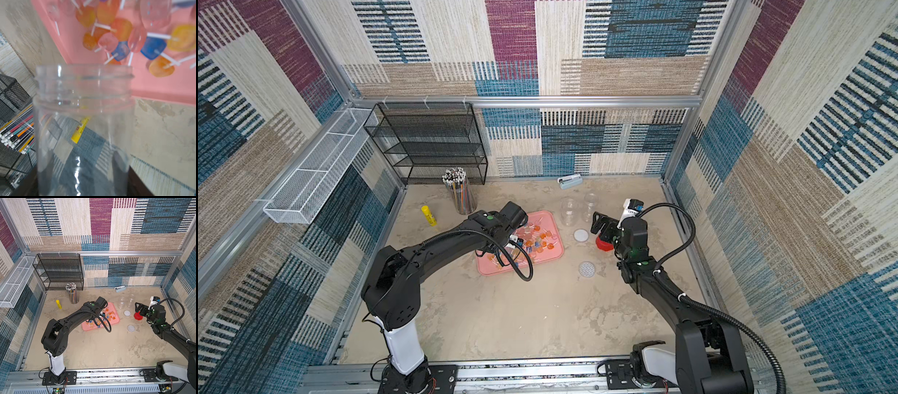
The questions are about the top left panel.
Q: How wide is the candies at column 150, row 47, so I know how far to open the claw in metres?
A: About 0.019 m across.
Q: Compare the candies at column 150, row 47 with the pink tray at column 169, row 88: which one is closer to the camera?
A: The candies, I think.
Q: distance from the pink tray at column 169, row 88 to the candies at column 150, row 47 in metres?
A: Just about 0.059 m.
